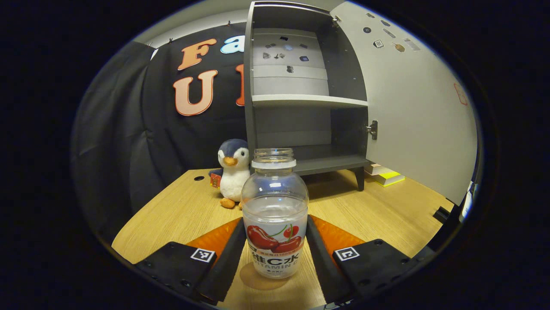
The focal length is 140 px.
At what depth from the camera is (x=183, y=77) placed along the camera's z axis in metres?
0.619

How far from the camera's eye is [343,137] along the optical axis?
0.503 metres

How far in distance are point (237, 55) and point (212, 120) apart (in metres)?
0.525

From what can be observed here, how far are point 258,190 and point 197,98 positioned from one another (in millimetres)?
857

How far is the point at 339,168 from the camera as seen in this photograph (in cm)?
34.6

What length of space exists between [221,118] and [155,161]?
22.92 inches

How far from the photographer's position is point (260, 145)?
1.916 feet

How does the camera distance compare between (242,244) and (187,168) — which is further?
(187,168)

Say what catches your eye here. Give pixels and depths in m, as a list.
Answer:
- cabinet (300,86): 0.549 m
- plush penguin (232,172): 0.395 m
- bottle (275,215): 0.102 m
- wooden tabletop (378,206): 0.309 m

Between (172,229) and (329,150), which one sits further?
(329,150)

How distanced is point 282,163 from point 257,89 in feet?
1.812

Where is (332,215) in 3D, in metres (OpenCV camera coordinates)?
(0.163, 0.185, 0.325)

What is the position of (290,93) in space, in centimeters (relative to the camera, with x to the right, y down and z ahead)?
(7.4, -32.7, 55.5)

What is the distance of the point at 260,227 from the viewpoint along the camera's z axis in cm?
10.1

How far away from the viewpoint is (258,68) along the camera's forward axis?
1.661ft

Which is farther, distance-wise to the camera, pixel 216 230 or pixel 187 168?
pixel 187 168

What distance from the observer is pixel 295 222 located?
0.104 m

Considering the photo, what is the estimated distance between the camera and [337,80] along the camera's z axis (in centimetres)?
47.2
